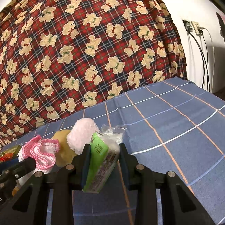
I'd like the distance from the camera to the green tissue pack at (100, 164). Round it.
10 centimetres
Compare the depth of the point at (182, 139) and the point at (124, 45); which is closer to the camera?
the point at (182, 139)
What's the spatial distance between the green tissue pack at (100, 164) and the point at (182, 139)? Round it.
16 centimetres
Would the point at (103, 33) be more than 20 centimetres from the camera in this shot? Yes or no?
yes
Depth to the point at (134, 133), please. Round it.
22 centimetres
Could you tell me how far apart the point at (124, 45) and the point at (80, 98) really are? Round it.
27 centimetres
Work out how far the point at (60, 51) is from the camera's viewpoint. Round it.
31 centimetres
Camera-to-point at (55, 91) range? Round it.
37 centimetres
